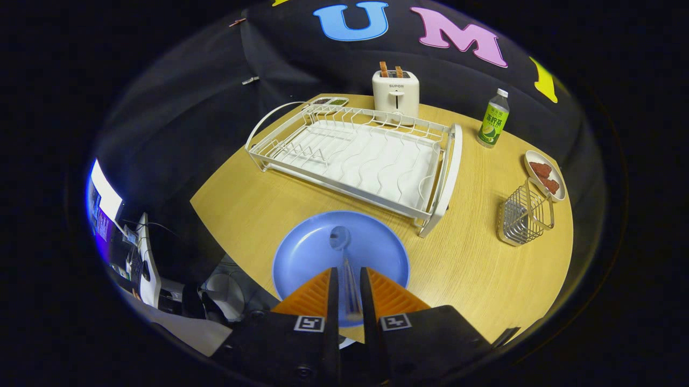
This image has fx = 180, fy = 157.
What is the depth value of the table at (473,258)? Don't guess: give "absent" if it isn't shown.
approx. 22.7 centimeters
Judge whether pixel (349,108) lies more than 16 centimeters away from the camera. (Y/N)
Y
